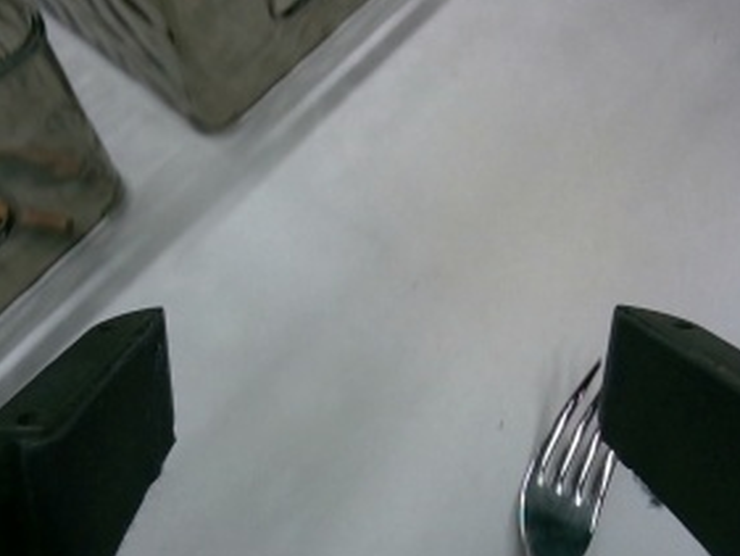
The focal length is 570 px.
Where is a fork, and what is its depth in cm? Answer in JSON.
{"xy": [564, 483], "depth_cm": 17.9}
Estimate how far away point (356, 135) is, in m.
0.22
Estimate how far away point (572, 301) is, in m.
0.20
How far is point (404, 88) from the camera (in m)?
0.23
